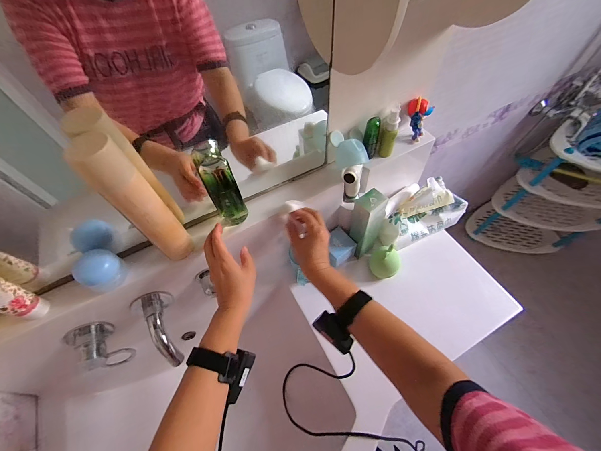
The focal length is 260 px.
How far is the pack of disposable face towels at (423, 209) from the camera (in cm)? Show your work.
Endpoints: (379, 241), (467, 201)
Physical size ~ 23.1 cm
Apparent size = sqrt((467 - 379)**2 + (241 - 201)**2) = 97 px
Depth = focal length * physical size / apparent size = 260 * 23.1 / 97 = 61.9 cm
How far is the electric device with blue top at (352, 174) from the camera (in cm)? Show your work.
Endpoints: (343, 139), (356, 199)
Physical size ~ 12.4 cm
Apparent size = sqrt((356 - 343)**2 + (199 - 139)**2) = 61 px
Depth = focal length * physical size / apparent size = 260 * 12.4 / 61 = 52.9 cm
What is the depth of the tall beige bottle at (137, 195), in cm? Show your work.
Endpoints: (73, 138), (190, 254)
Physical size ~ 23.1 cm
Apparent size = sqrt((190 - 73)**2 + (254 - 138)**2) = 165 px
Depth = focal length * physical size / apparent size = 260 * 23.1 / 165 = 36.4 cm
